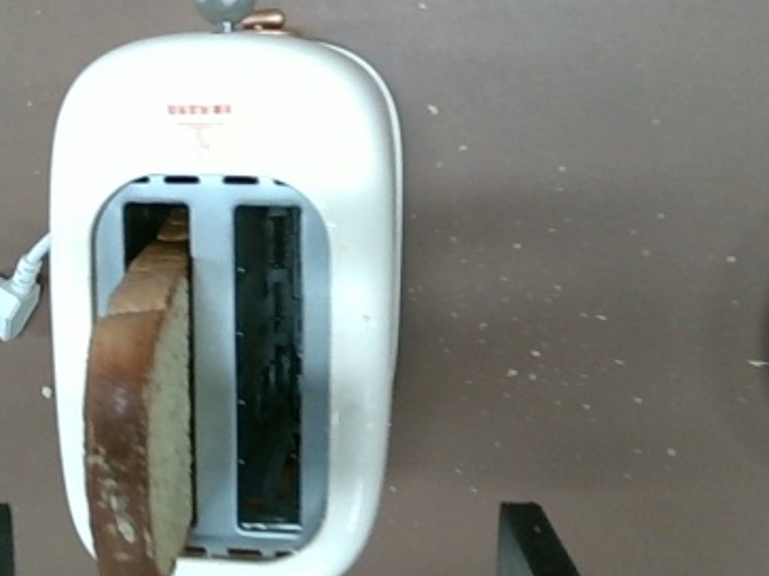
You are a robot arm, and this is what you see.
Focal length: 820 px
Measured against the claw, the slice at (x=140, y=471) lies left.
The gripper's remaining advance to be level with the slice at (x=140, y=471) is 7.5 centimeters.
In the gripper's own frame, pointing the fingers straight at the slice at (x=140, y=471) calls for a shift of 4.0 centimeters to the left and 2.1 centimeters down.
